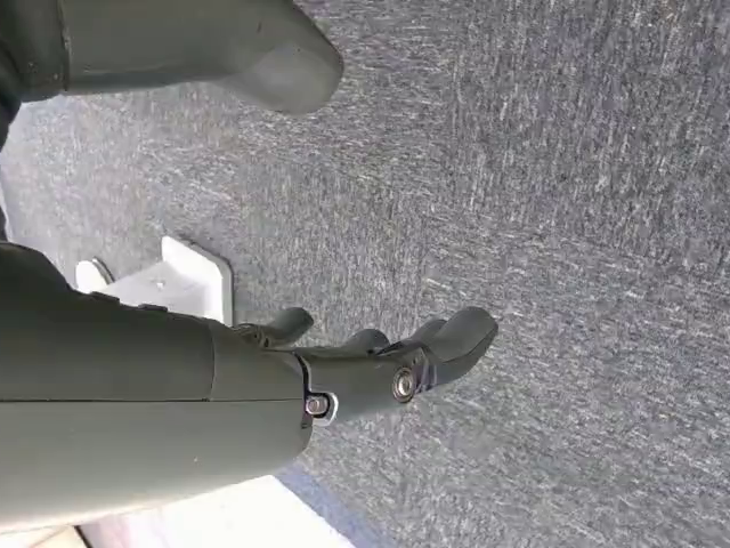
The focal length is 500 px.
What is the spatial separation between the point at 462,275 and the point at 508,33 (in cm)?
26.9

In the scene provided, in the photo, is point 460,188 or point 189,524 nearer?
point 460,188

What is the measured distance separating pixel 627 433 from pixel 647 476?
4.9cm

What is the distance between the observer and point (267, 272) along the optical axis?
2.864 ft

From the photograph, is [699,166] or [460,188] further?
[460,188]

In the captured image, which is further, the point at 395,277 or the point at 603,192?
the point at 395,277

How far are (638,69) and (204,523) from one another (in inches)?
57.82

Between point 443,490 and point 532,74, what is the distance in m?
0.56

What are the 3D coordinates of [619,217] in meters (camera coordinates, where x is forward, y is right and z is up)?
(0.475, 0.244, 0.054)

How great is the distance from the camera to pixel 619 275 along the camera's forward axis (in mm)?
488

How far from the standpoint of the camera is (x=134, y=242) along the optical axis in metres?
1.23

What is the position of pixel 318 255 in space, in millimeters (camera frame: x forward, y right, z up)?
(772, -72, 29)

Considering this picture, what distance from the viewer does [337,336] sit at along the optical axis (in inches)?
31.11

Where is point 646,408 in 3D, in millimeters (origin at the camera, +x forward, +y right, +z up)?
(502, 286, -137)

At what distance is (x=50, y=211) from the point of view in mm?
1620

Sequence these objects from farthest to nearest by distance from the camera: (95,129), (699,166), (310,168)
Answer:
1. (95,129)
2. (310,168)
3. (699,166)

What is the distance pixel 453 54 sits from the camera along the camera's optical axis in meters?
0.54

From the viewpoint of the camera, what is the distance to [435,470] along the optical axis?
28.28 inches

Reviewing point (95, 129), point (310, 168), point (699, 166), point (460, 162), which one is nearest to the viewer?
point (699, 166)

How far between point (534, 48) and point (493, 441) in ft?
1.52

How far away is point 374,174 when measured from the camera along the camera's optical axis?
2.160ft

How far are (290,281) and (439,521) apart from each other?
442mm

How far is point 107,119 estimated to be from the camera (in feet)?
3.80
